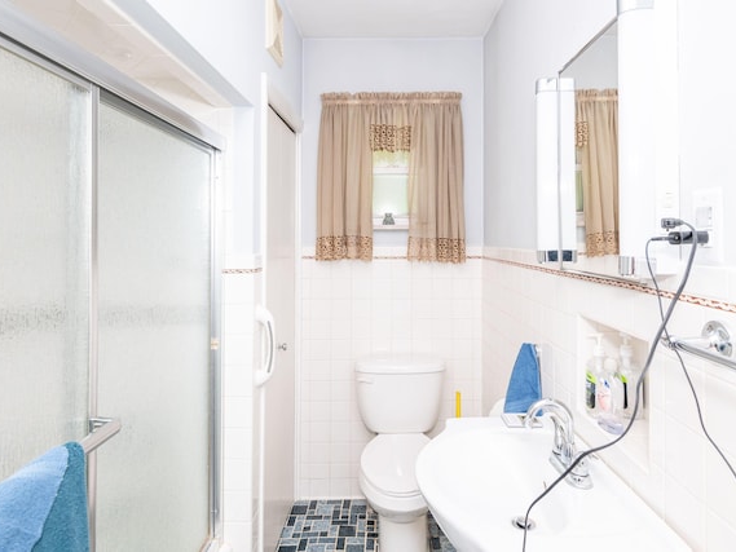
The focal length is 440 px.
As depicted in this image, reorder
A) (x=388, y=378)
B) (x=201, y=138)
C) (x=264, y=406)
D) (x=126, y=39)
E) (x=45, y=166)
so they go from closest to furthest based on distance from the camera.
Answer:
(x=45, y=166), (x=126, y=39), (x=201, y=138), (x=264, y=406), (x=388, y=378)

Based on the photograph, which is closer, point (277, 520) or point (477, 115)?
point (277, 520)

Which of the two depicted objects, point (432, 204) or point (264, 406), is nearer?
point (264, 406)

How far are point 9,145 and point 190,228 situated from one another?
703mm

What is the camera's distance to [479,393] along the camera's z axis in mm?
2422

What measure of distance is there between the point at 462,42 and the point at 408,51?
30 cm

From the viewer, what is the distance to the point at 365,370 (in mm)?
2212

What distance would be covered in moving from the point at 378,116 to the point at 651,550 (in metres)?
2.14

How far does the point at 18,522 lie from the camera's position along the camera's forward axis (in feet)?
1.95

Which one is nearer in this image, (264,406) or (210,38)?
(210,38)

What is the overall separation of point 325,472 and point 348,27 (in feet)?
7.79

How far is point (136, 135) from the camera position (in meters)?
1.15

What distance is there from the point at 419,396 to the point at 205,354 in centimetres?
109

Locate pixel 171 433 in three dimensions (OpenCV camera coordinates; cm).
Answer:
(-59, 47, 134)

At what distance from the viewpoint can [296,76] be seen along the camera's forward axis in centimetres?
230

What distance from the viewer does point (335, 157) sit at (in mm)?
2389

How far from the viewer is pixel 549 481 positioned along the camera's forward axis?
114cm

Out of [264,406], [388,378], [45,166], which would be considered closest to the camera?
[45,166]

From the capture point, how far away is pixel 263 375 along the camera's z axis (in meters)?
1.68

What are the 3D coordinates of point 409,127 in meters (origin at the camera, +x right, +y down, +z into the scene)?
(0.22, -0.80, 2.39)

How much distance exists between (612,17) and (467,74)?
4.75ft

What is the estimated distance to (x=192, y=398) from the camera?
4.83 ft

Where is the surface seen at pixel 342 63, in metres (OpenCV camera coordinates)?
(-0.14, -1.16, 2.42)
